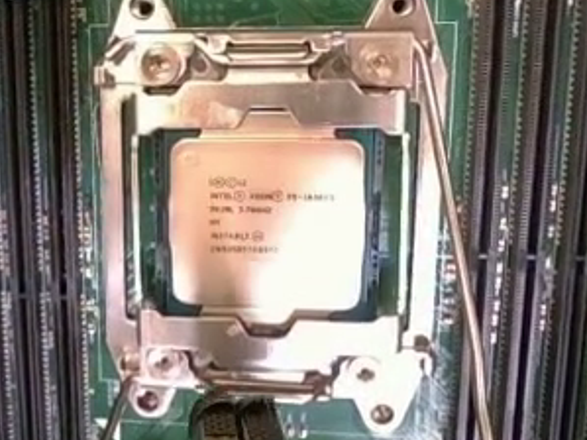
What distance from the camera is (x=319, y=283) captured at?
0.572 ft

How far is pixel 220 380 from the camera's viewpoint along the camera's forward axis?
0.18 meters

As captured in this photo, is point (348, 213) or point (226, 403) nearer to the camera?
point (226, 403)

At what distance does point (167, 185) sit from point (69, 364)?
0.05 m

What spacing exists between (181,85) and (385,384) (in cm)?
8.3

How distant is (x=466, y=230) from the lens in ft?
0.58

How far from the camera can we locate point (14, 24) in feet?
0.54

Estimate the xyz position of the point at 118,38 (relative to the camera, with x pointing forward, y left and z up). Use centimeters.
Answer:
(16.7, 3.9, 4.0)

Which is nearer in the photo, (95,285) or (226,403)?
(226,403)

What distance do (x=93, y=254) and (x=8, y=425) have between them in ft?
0.17

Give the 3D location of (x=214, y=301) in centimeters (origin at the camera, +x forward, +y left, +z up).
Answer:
(17.5, 1.8, -1.8)

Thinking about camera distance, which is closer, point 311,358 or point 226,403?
point 226,403

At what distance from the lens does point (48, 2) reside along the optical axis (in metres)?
0.16

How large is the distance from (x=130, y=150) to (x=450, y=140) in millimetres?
70

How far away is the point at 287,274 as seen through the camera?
174 mm

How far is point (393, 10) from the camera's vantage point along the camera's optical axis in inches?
6.63

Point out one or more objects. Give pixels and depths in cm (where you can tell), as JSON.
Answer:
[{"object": "thin wire lever", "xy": [464, 279]}, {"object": "cpu", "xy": [269, 222], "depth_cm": 17.1}]

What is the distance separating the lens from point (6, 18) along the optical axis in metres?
0.16
